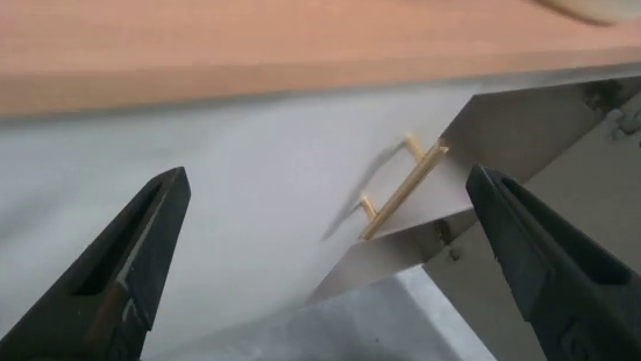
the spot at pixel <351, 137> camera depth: 24.9 cm
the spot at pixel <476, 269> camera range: 79.6 cm
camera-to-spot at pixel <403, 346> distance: 91.0 cm
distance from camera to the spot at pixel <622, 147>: 54.7 cm
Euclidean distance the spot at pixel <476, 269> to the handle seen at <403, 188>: 55.3 cm
